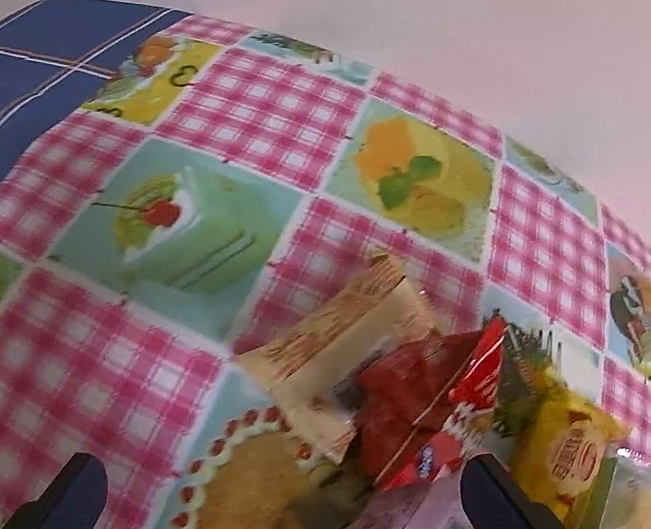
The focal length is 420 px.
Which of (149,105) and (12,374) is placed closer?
(12,374)

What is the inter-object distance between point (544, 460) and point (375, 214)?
7.05 inches

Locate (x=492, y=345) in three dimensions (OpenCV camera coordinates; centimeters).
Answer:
(5.9, 2.6, 13.7)

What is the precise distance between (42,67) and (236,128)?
0.216 metres

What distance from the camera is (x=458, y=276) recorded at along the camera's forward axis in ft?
0.868

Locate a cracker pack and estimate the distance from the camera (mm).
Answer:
(337, 339), 182 mm

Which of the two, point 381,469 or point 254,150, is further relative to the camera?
point 254,150

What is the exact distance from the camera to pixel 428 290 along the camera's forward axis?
252mm

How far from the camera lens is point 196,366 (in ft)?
0.635

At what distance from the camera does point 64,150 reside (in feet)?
0.804

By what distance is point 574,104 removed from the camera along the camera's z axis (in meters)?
0.318

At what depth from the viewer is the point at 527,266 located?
11.32 inches

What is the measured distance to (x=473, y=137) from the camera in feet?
1.123

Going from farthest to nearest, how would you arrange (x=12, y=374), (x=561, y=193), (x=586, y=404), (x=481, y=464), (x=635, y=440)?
1. (x=561, y=193)
2. (x=635, y=440)
3. (x=586, y=404)
4. (x=12, y=374)
5. (x=481, y=464)

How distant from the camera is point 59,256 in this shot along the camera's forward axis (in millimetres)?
204

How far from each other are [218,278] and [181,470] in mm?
103

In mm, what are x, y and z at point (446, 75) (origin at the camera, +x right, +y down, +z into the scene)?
(114, -178, 351)

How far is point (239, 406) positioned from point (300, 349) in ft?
0.144
